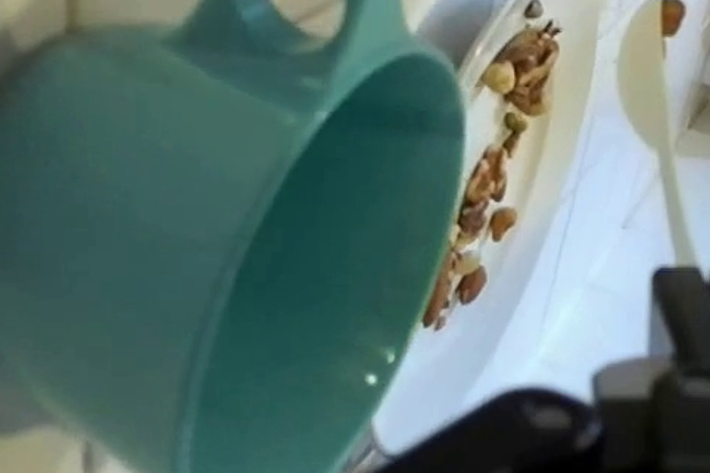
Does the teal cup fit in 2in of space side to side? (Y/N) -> N
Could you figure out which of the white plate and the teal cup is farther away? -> the white plate
